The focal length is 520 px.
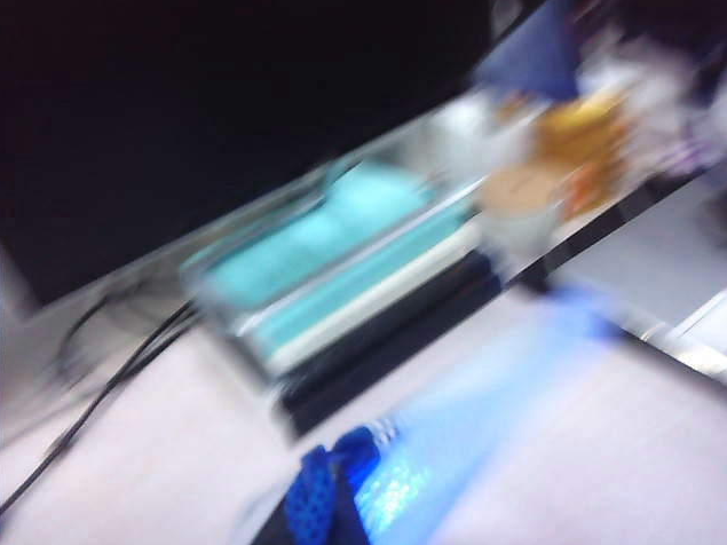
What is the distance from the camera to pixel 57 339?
1.898 ft

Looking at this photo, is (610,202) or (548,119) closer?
(548,119)

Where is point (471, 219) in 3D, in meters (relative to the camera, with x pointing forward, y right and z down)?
(0.617, 0.128, -0.063)

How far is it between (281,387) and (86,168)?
0.767 feet

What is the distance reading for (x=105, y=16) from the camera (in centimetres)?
34.5

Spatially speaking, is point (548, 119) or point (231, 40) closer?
point (231, 40)

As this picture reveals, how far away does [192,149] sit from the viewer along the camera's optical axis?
0.42 meters

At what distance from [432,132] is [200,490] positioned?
540 millimetres

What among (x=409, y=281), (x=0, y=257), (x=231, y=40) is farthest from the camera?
(x=409, y=281)

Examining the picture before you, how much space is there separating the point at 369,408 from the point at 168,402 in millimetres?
215

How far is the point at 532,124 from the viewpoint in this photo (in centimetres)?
64.3

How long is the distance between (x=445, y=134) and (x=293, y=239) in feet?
0.93

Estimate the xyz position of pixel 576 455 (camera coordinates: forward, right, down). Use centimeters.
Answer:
(41.3, 17.0, 14.6)

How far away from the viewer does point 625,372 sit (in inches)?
18.38

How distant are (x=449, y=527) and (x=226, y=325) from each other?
25.1 centimetres

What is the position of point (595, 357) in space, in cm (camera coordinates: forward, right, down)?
(48.7, 21.9, 8.0)

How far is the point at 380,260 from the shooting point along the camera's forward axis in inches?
20.25

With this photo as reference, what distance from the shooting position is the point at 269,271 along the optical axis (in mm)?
525

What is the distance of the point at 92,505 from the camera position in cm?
46.0

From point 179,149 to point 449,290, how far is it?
11.57 inches

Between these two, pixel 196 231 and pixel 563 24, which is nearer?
pixel 563 24

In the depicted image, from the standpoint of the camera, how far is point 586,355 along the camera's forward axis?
491 mm

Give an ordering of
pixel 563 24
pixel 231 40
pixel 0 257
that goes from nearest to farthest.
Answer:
pixel 563 24 < pixel 0 257 < pixel 231 40
